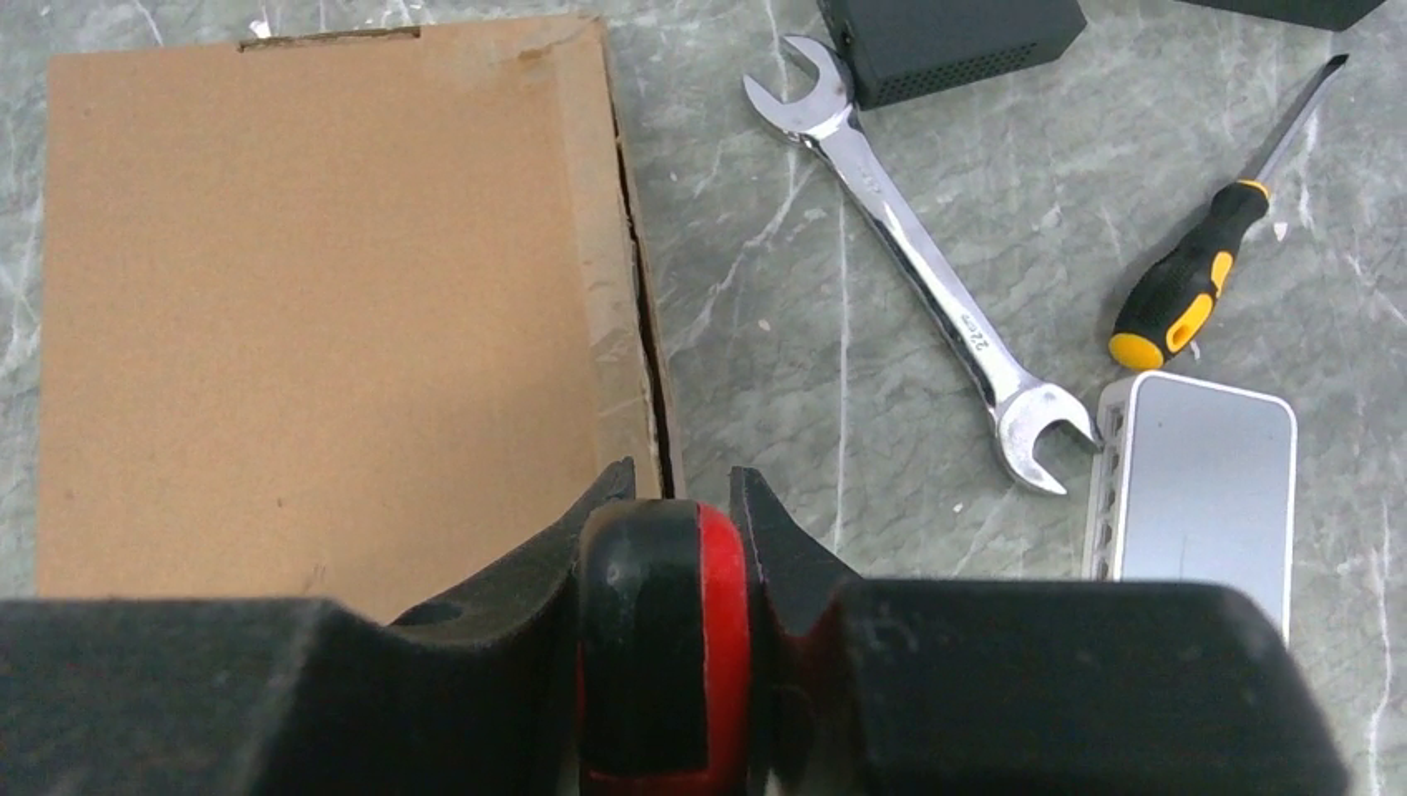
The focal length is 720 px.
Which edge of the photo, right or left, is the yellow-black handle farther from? left
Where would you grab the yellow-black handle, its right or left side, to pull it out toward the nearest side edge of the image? right
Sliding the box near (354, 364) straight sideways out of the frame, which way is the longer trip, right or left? right
